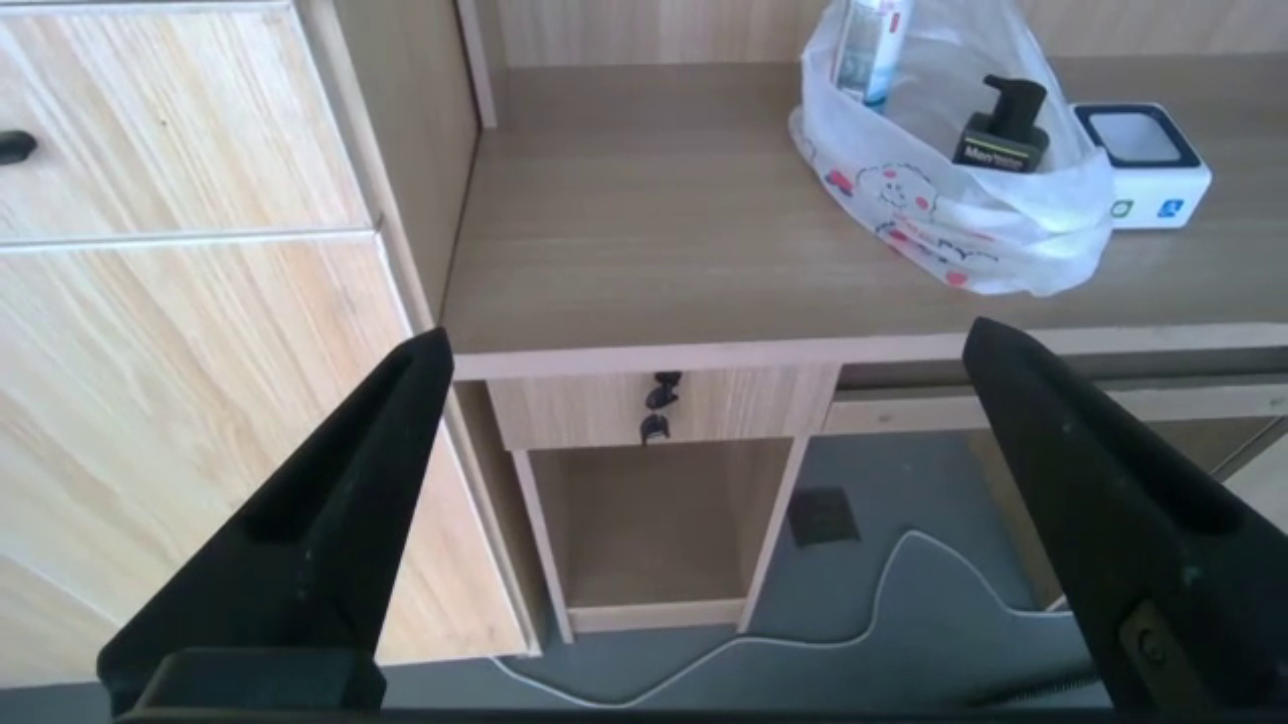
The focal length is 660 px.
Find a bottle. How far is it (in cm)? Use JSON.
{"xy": [874, 33], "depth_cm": 55.1}
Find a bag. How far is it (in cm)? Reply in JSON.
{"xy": [1003, 232], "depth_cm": 47.5}
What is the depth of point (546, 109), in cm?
69.5
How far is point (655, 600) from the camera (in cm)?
93.9
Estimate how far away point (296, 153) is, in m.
0.357
